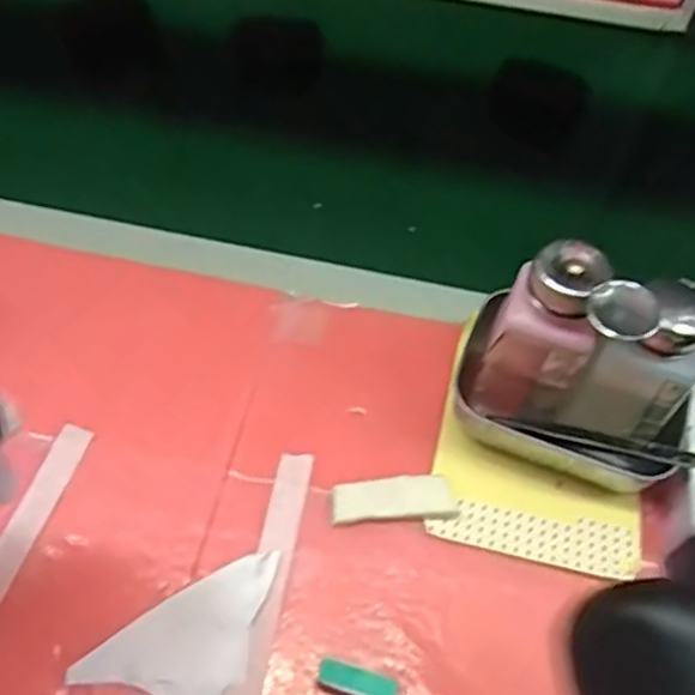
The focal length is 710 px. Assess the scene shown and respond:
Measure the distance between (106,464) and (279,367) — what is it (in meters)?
0.12

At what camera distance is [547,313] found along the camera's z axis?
377 millimetres

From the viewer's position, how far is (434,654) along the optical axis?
0.38 m

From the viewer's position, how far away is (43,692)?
1.180 feet

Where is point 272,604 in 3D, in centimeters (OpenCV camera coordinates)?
(-4.1, 14.0, 38.8)

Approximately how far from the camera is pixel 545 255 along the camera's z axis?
1.191 ft

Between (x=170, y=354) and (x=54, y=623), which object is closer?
(x=54, y=623)

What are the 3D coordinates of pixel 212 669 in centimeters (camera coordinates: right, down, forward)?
(-7.0, 16.6, 36.8)

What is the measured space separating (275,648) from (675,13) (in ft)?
2.44

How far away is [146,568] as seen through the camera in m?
0.40

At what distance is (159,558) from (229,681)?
0.251 ft

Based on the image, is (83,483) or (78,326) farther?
(78,326)

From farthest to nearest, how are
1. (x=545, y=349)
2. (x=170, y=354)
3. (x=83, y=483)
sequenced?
(x=170, y=354) → (x=83, y=483) → (x=545, y=349)

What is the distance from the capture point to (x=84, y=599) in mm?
388

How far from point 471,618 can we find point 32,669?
0.757 feet

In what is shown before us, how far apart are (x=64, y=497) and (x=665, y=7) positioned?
760 mm

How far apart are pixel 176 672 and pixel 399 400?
204 mm

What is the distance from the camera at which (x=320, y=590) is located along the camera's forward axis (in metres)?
0.40

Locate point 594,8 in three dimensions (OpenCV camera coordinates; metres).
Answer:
(0.262, -0.358, 0.754)

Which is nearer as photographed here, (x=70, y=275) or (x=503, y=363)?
(x=503, y=363)

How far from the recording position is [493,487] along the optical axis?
1.439 feet

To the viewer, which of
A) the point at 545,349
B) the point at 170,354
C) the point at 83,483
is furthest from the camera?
the point at 170,354

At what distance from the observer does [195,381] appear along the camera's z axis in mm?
471
